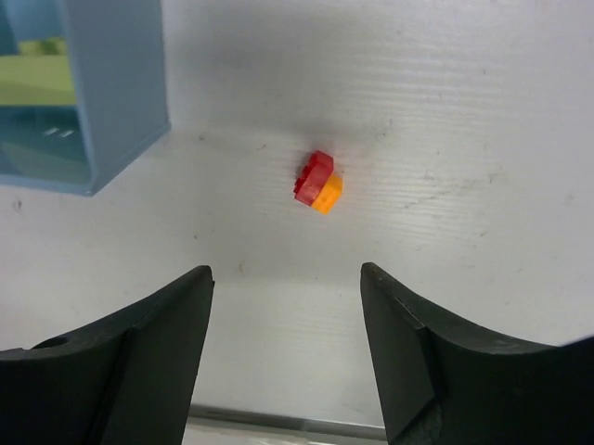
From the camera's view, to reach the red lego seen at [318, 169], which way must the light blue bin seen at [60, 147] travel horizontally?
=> right
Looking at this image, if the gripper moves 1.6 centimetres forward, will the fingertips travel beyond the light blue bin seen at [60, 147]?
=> No
